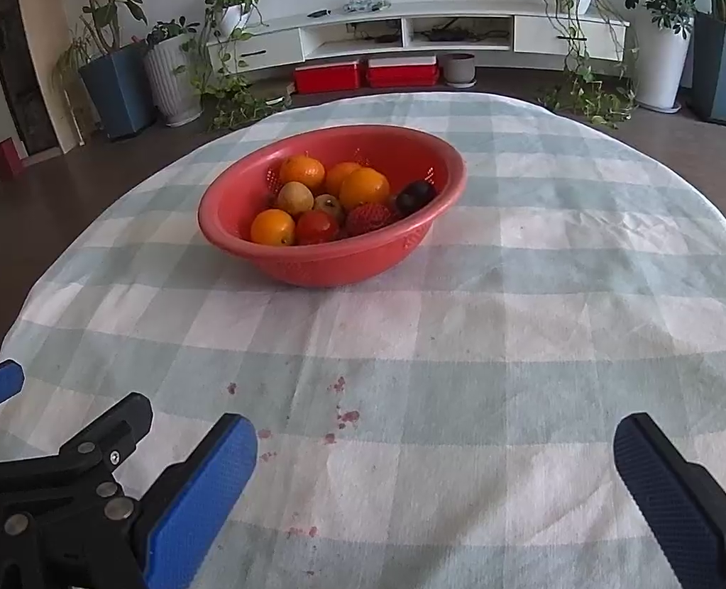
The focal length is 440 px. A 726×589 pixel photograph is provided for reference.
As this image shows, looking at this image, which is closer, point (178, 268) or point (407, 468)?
point (407, 468)

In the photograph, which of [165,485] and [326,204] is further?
[326,204]

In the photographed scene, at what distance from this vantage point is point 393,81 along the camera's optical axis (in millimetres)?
2031

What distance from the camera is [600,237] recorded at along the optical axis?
0.987ft

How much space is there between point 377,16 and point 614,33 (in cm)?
115.9

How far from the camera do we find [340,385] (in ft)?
0.799

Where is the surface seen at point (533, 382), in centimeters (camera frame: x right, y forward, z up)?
(9.2, 22.2, -4.9)

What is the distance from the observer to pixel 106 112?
80.62 inches

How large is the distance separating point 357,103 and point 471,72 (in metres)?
1.731

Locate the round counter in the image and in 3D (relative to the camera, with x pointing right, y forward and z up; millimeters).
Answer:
[575, 298], at (137, 260, -2)

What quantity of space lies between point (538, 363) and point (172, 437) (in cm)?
21.8

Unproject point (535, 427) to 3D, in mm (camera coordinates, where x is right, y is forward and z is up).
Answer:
(86, 203, -69)

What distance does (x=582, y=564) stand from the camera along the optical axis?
14.5 centimetres

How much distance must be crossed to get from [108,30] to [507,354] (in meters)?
2.740

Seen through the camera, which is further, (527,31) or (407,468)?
(527,31)

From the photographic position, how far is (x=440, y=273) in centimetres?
29.7

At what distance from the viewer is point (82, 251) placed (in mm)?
403

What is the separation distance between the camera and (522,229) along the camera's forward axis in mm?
320
